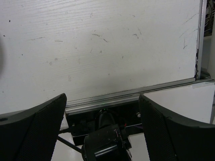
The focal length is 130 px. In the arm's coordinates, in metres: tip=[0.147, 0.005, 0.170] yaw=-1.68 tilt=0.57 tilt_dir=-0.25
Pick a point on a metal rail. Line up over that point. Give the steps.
Metal rail: at (134, 92)
Going straight down, the gripper lands at: (98, 67)
Offset right in the image ≈ 0.091 m
Offset up in the image ≈ -0.067 m
Image right, in the arm's axes = (cos(yaw), sin(yaw)) = (cos(-1.68), sin(-1.68)) = (-0.109, -0.994)
Image up, in the arm's axes = (-sin(yaw), cos(yaw)) = (0.994, -0.109)
Move = offset right × image right + offset up × image up = 0.091 × (-0.109, -0.994) + (-0.067) × (0.994, -0.109) = (-0.077, -0.083) m
Target = tip + move = (0.147, 0.005) + (-0.077, -0.083) = (0.070, -0.078) m
Distance to move = √((-0.077)² + (-0.083)²) = 0.113 m
Already lined up (within 0.02 m)? 0.113 ≥ 0.02, so no
